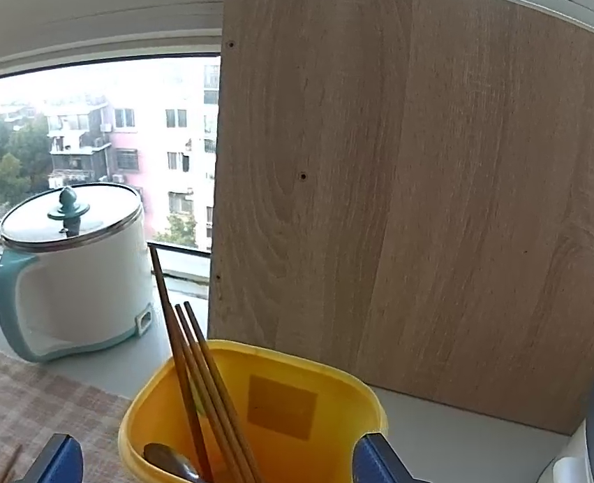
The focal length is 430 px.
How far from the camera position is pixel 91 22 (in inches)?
16.59

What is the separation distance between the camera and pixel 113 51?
0.461 m

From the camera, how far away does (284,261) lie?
0.432m

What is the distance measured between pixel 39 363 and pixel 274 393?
12.16 inches

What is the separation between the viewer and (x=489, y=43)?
325mm

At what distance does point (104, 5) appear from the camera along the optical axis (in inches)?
16.09

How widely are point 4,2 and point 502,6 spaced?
58.9 centimetres

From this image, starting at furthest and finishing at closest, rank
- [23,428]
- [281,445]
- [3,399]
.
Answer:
[3,399] > [23,428] > [281,445]

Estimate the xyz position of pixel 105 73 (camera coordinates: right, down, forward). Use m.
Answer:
(-0.248, -0.242, 0.519)

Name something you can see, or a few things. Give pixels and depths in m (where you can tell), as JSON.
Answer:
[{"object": "big light wooden board", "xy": [471, 196], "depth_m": 0.369}, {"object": "metal spoon", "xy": [174, 466]}]

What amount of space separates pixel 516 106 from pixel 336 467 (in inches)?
13.23

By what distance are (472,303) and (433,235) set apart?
0.255ft

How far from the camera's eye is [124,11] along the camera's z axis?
410mm

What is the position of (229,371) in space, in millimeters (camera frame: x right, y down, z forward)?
(-46, 88, 281)

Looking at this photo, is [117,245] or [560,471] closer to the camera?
[560,471]

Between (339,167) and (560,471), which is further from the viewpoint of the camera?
(339,167)

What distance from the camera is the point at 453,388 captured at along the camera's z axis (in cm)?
42.5

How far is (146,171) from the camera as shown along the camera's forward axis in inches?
22.82
